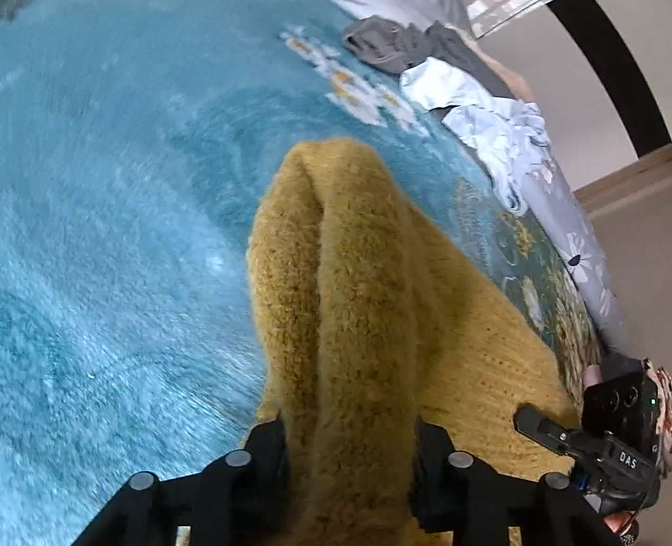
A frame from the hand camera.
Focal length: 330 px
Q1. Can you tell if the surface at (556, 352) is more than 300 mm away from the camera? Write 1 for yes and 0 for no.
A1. 1

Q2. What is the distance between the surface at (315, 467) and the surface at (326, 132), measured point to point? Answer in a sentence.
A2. The distance from the surface at (315, 467) to the surface at (326, 132) is 251 mm.

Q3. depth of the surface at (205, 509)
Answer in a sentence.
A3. The camera's distance to the surface at (205, 509) comes out to 52 mm.

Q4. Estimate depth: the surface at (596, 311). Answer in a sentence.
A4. The distance from the camera to the surface at (596, 311) is 693 mm.

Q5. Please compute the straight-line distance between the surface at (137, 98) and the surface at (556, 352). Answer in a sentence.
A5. Measured point to point, the surface at (137, 98) and the surface at (556, 352) are 576 mm apart.

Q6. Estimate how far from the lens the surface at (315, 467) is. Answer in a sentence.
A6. From the viewpoint of this photo, the surface at (315, 467) is 75 mm away.

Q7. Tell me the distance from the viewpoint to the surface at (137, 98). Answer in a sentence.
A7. Judging by eye, the surface at (137, 98) is 159 mm from the camera.

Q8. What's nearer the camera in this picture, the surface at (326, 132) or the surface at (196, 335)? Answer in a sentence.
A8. For the surface at (326, 132) versus the surface at (196, 335), closer to the camera is the surface at (196, 335).

